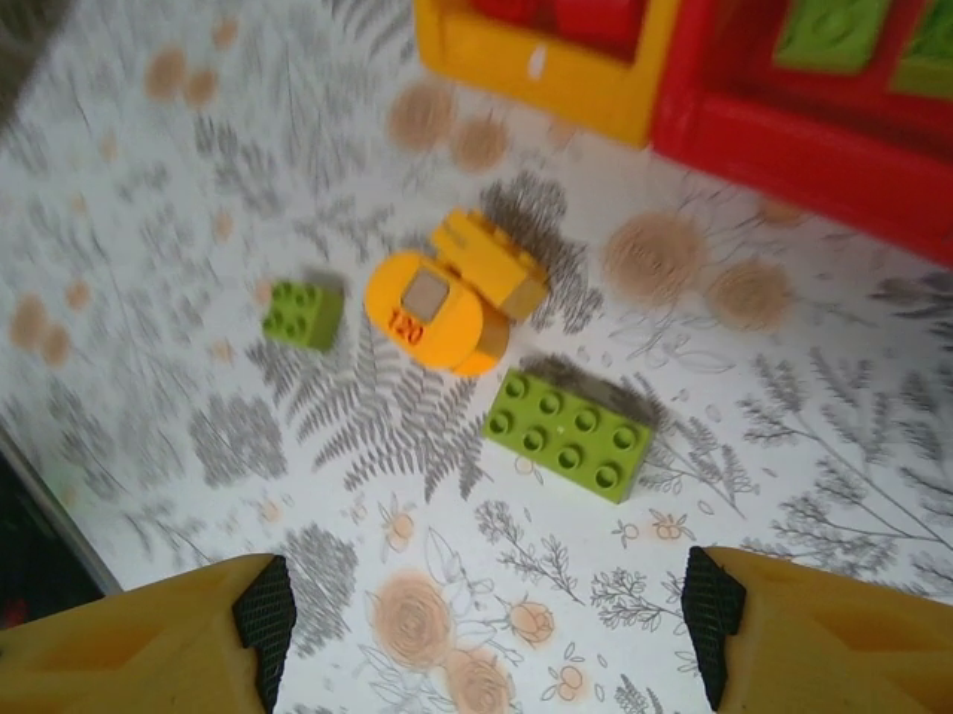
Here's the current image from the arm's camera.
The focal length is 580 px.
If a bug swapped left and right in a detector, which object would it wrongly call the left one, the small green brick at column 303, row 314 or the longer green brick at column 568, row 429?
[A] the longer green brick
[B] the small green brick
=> A
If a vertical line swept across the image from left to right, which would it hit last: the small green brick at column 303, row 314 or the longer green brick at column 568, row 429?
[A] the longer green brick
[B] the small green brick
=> A
